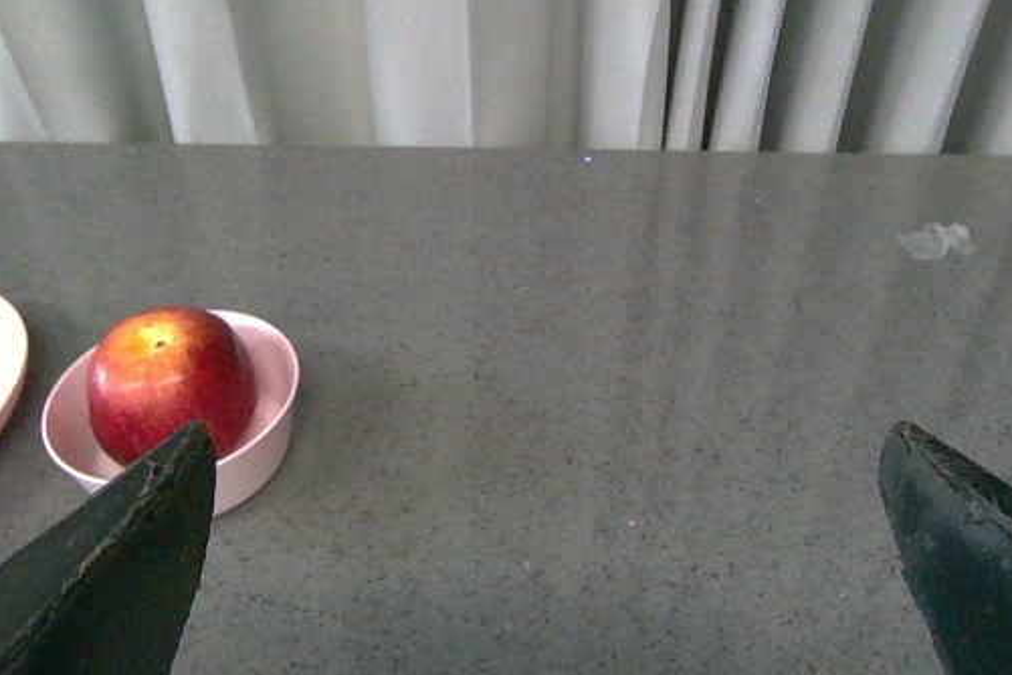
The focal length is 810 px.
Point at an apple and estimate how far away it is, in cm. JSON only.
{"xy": [168, 366], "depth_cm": 35.3}
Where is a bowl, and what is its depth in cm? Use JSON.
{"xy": [69, 441], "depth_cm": 36.4}
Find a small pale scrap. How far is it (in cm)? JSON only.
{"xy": [932, 243], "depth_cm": 57.4}
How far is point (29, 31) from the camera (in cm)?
65.5
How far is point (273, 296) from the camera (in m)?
0.52
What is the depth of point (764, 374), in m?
0.46
